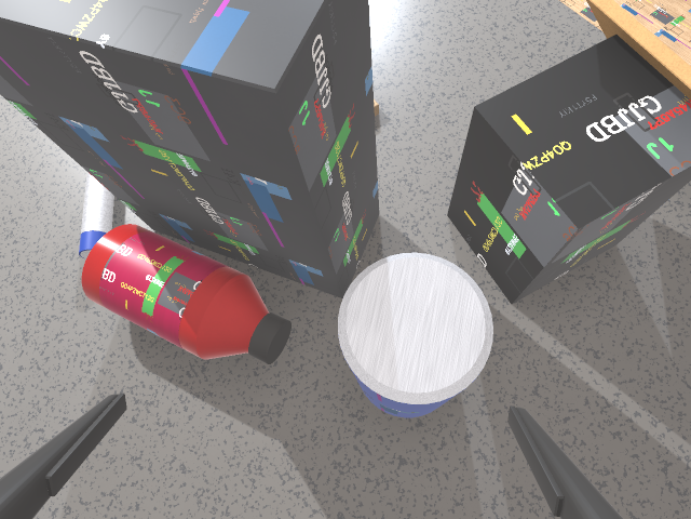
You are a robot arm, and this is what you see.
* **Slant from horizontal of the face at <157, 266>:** 12 deg
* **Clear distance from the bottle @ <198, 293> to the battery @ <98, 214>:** 30 millimeters
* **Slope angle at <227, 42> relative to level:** 0 deg
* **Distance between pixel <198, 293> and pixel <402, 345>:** 141 millimeters
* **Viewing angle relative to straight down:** 23 deg
